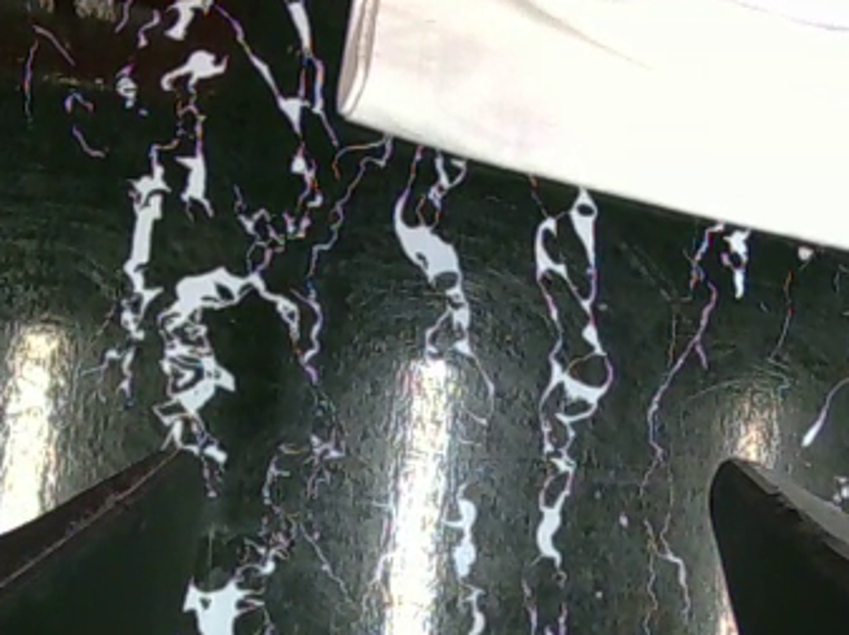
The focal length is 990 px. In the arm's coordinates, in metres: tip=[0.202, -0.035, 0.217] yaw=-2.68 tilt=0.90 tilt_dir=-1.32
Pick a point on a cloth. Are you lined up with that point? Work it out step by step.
Cloth: at (542, 31)
Where the gripper would land, going straight down: (313, 407)
Gap right in the picture ≈ 0.084 m
Gap up in the picture ≈ 0.141 m
Picture right, in the arm's axes = (cos(yaw), sin(yaw)) = (cos(-2.68), sin(-2.68)) = (-0.895, -0.445)
Picture up, in the arm's axes = (-sin(yaw), cos(yaw)) = (0.445, -0.895)
Move = gap right * picture right + gap up * picture up = 0.084 * (-0.895, -0.445) + 0.141 * (0.445, -0.895) = (-0.012, -0.164) m
Target = tip + move = (0.202, -0.035) + (-0.012, -0.164) = (0.190, -0.199) m
Distance to move = sqrt((-0.012)^2 + (-0.164)^2) = 0.164 m
Lined up (within 0.02 m)? 0.164 >= 0.02, so no
